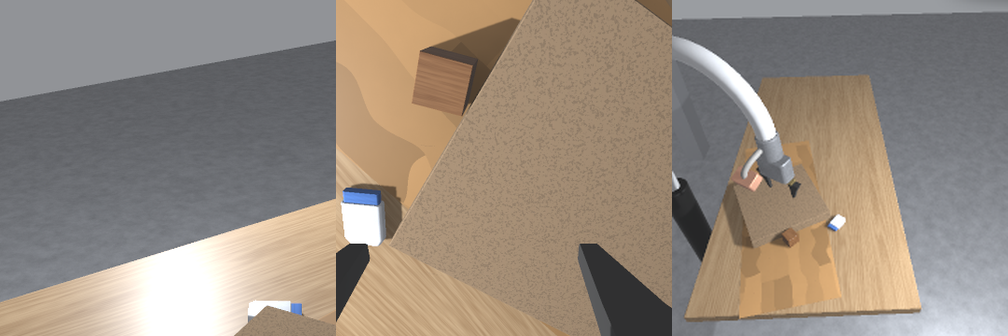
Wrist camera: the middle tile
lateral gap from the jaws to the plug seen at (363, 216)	10.3cm left
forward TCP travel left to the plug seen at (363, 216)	14.9cm
